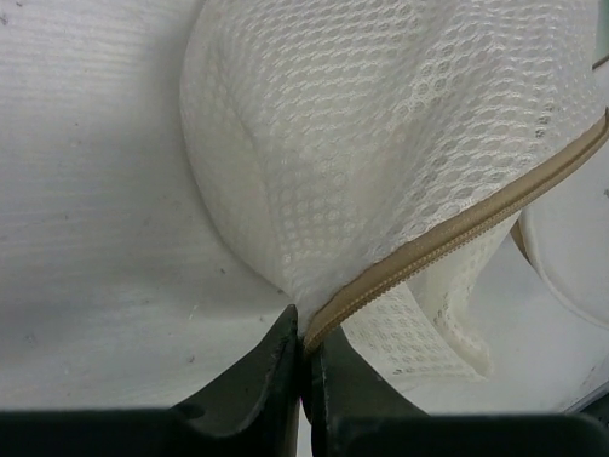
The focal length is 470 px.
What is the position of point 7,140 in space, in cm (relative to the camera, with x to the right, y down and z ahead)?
(-9.2, -2.8, 15.4)

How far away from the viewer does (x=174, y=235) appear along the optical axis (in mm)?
191

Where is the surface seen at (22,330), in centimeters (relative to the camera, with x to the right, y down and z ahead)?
(-9.5, 3.5, 16.7)

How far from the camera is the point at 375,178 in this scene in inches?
5.08

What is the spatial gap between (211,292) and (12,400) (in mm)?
78

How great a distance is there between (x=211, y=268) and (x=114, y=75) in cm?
8.2

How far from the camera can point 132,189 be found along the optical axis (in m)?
0.178

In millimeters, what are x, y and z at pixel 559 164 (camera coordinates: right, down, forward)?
(64, -16, 113)

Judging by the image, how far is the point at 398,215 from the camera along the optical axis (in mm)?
113

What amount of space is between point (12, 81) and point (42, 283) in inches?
2.59

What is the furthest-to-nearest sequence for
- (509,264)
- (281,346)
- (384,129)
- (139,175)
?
(509,264)
(139,175)
(384,129)
(281,346)

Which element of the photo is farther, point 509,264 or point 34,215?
point 509,264

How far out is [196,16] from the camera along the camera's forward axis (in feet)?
0.588

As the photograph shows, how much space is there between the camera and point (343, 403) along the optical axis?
0.243 feet

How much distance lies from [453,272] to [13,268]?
0.481 feet

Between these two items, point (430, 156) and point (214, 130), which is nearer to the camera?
point (430, 156)

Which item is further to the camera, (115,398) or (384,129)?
(115,398)

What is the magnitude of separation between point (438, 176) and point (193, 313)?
12.8cm

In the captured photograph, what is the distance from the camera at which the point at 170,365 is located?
0.657ft

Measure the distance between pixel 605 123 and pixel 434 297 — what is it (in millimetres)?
76

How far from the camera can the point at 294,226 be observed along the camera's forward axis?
13.6 centimetres

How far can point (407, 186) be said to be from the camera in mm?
117

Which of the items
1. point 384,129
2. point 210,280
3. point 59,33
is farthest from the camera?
point 210,280
